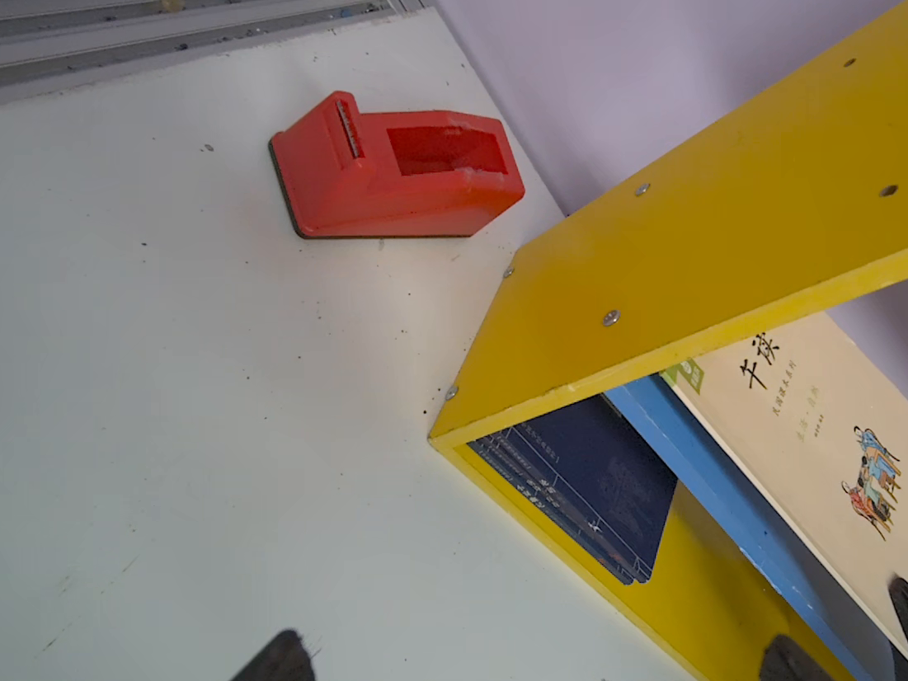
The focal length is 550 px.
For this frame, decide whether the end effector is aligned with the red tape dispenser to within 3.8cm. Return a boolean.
false
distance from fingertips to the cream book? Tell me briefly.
The cream book lies roughly 33.4cm from the fingertips.
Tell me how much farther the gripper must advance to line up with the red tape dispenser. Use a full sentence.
Along where the gripper points, the separation between its tips and the red tape dispenser is 25.8cm.
